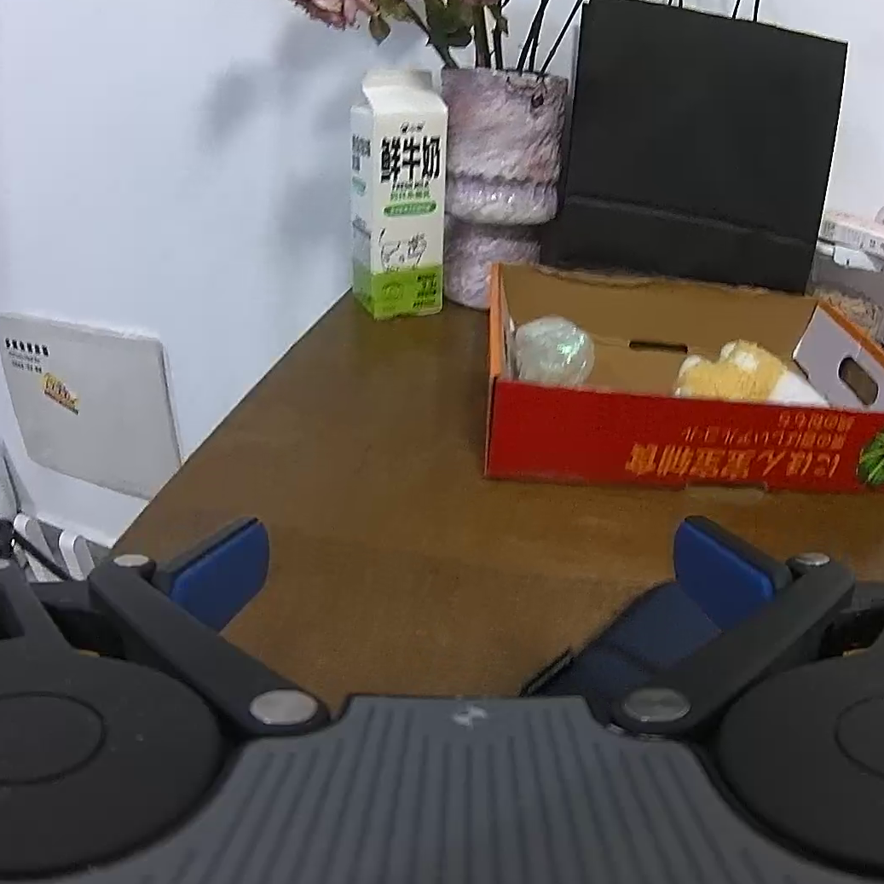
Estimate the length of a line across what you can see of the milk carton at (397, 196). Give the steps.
Actual size: about 23.3 cm
Endpoints: (396, 316), (400, 71)
Apparent size = sqrt((400 - 396)^2 + (316 - 71)^2) = 245 px
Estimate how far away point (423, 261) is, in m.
0.59
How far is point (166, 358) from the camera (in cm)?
88.6
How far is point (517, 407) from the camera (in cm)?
36.2
